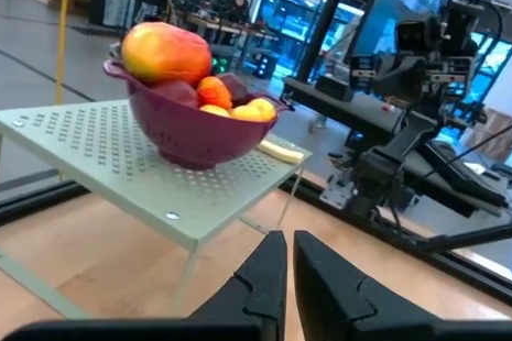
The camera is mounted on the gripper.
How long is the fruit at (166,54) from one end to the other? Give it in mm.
85
